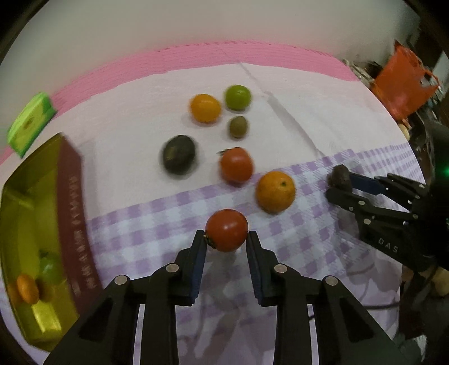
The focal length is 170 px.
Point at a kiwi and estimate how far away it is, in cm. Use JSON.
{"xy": [238, 126], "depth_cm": 17.6}
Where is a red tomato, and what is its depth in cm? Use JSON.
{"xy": [227, 230], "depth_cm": 11.0}
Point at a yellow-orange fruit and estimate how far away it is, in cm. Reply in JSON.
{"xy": [205, 108], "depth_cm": 17.7}
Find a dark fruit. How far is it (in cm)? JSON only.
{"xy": [178, 154], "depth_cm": 14.7}
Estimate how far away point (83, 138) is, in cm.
17.9
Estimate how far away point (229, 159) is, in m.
0.148
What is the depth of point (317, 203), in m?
0.169
